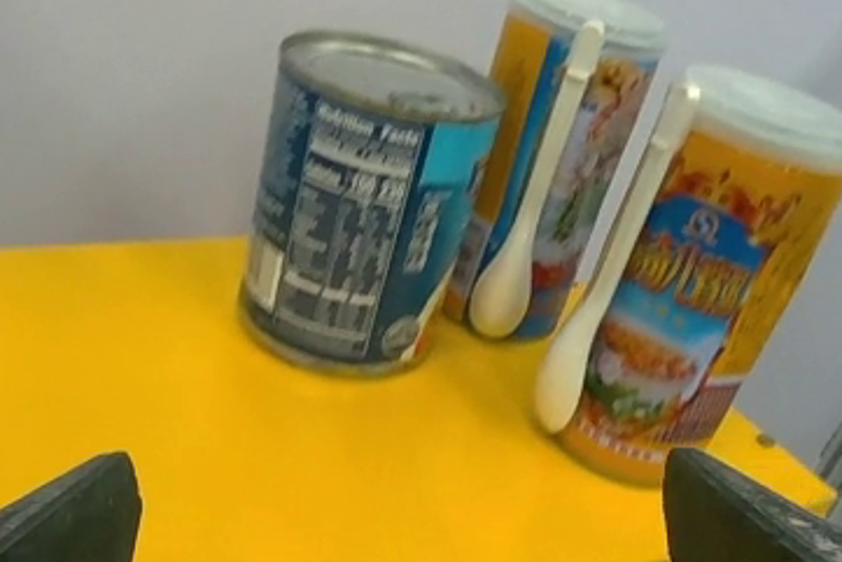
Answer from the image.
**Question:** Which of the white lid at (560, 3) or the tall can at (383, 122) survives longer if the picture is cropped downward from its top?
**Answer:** The tall can.

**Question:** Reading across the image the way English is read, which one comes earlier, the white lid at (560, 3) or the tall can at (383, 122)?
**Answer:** The tall can.

